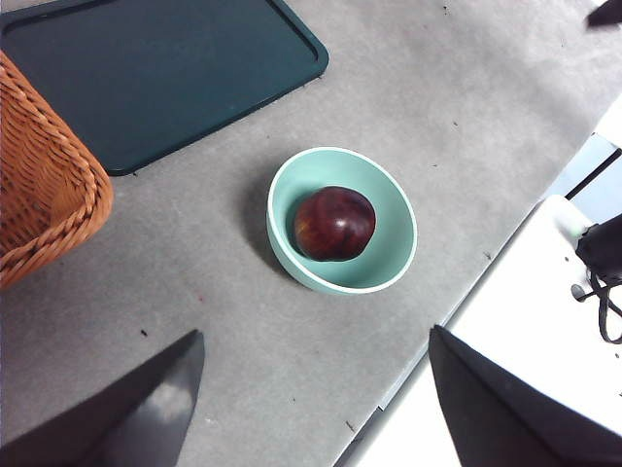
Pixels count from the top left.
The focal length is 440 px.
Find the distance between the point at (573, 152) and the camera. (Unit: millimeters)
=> 561 mm.
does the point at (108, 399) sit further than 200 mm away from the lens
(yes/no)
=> No.
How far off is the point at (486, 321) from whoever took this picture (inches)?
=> 15.8 in.
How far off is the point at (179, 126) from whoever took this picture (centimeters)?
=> 36.5 cm.
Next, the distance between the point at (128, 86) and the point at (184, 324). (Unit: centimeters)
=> 20.3 cm.
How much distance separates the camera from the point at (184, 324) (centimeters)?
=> 30.7 cm.
